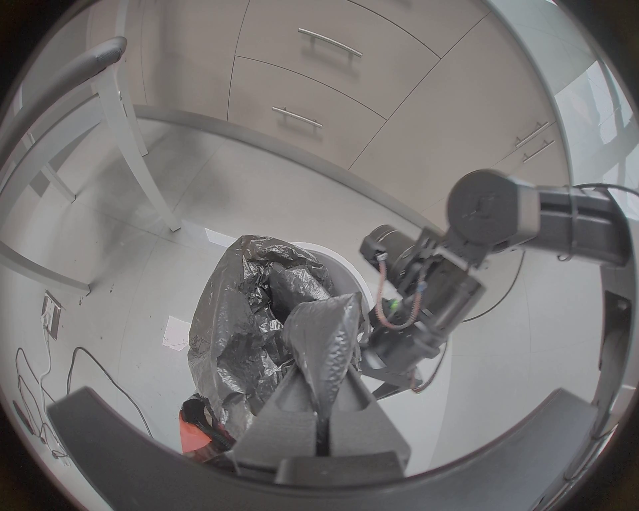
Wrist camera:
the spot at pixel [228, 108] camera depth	0.399 metres
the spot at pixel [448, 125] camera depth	0.339 metres
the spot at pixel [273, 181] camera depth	0.554 metres
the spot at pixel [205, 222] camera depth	0.425 metres
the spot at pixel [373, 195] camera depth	0.714 metres
